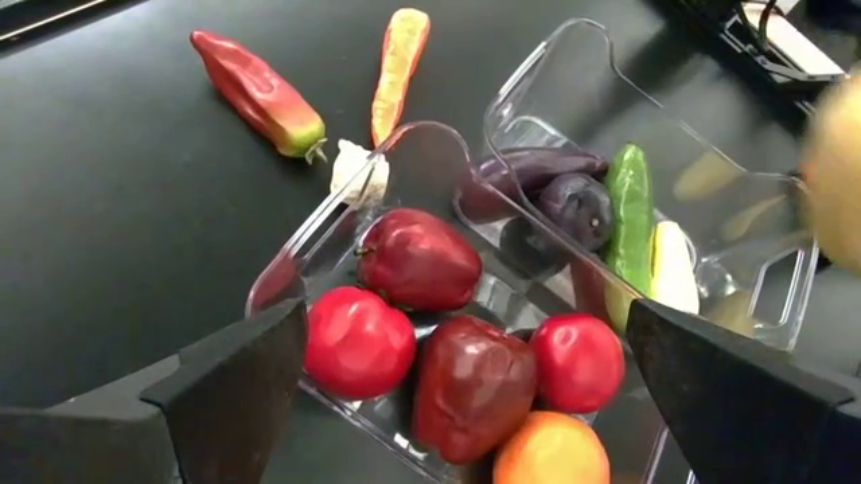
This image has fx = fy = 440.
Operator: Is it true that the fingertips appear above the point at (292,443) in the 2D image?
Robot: Yes
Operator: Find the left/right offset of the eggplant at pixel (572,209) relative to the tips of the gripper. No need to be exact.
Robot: Right by 4 in
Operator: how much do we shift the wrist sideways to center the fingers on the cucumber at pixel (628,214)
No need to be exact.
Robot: Right by 6 in
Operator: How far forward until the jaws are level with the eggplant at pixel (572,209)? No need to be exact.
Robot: ~9 in
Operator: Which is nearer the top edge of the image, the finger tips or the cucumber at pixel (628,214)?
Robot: The cucumber at pixel (628,214)
